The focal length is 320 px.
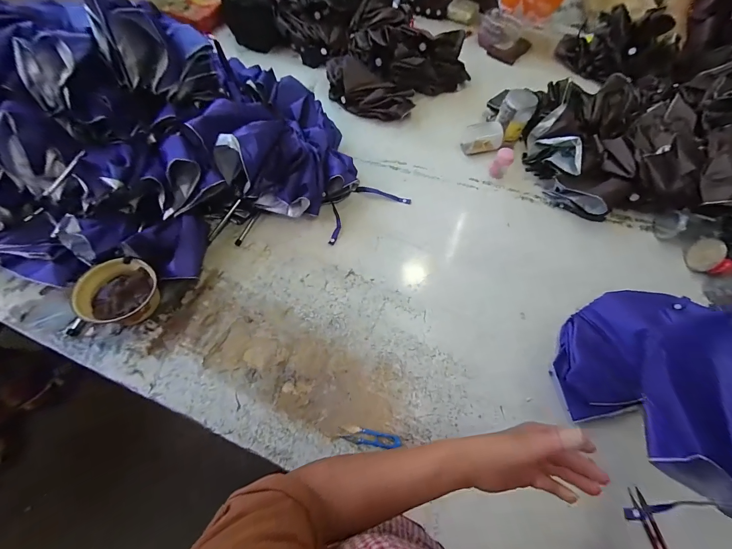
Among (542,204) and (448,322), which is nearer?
(448,322)

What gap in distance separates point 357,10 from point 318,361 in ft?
3.829

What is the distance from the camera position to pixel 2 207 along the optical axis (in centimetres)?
64.0

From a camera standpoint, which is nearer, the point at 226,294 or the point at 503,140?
the point at 226,294

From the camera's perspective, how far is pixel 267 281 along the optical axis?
73.3 centimetres

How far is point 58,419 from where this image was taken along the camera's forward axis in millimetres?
1173

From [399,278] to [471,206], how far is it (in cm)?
33.4

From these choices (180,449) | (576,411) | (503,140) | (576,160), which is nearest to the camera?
(576,411)

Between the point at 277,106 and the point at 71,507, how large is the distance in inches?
61.33

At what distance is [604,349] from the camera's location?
64.0 centimetres

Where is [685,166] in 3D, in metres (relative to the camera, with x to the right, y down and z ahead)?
(0.788, -0.266, 0.781)

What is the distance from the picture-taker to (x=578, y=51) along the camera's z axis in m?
1.299

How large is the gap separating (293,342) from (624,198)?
988 millimetres

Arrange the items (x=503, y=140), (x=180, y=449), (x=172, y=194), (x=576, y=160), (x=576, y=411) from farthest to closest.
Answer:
1. (x=180, y=449)
2. (x=503, y=140)
3. (x=576, y=160)
4. (x=172, y=194)
5. (x=576, y=411)

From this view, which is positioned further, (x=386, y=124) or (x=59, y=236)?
(x=386, y=124)

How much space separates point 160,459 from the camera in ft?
4.560

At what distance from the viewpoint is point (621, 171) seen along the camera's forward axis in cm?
88.0

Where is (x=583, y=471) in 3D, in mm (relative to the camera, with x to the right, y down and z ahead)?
(241, 219, 352)

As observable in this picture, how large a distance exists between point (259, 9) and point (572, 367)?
56.00 inches

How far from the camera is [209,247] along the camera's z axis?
2.499ft

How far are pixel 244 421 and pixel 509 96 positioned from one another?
110.1 cm

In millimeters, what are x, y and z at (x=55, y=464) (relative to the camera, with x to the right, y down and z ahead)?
(-1171, 717, 1196)

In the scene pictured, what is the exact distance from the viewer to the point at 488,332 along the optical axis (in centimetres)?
70.1
